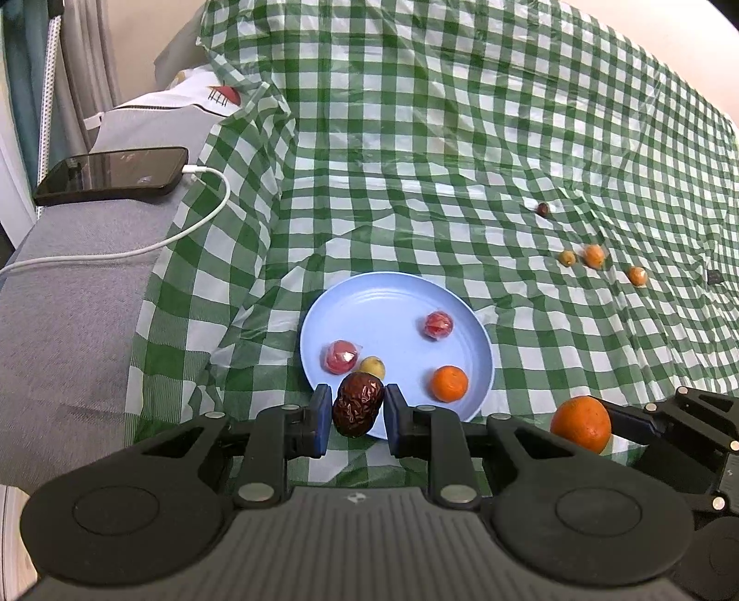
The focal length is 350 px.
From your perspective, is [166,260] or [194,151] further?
[194,151]

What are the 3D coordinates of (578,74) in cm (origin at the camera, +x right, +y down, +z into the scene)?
(48.4, -51.3, 50.7)

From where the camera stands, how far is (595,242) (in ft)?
1.742

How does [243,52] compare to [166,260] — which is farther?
[243,52]

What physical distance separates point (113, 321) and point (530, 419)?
385 mm

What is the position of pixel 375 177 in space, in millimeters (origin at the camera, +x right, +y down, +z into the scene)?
(29, -225, 566)

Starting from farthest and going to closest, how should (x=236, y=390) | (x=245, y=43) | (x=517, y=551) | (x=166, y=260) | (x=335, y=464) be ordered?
(x=245, y=43)
(x=236, y=390)
(x=335, y=464)
(x=166, y=260)
(x=517, y=551)

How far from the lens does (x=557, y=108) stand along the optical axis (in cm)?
56.3

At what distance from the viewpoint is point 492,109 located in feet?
1.882

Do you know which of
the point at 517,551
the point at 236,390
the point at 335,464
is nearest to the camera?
the point at 517,551

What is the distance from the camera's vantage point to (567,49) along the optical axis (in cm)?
47.3

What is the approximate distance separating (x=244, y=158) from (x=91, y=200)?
0.703 ft

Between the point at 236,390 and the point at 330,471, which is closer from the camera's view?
the point at 330,471

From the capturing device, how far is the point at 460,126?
0.571 metres

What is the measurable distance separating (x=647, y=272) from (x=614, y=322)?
242 mm

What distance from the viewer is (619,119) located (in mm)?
553

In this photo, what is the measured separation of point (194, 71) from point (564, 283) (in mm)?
692

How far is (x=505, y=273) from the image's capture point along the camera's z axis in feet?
1.502

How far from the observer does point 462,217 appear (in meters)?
0.524

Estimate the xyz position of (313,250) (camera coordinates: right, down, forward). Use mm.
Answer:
(-59, -75, 440)

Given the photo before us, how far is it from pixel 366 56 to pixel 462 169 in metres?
0.282

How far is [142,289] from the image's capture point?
213 mm

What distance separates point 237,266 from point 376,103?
43.3 centimetres
